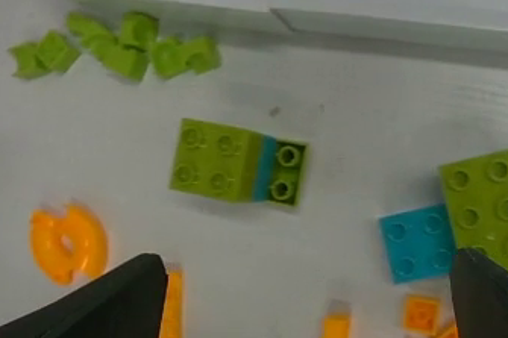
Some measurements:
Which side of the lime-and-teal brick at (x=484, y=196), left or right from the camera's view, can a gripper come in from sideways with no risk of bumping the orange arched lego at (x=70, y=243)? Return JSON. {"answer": "right"}
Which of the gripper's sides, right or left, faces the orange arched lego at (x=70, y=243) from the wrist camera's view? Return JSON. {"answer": "left"}
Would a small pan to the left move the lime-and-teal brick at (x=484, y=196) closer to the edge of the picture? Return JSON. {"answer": "yes"}
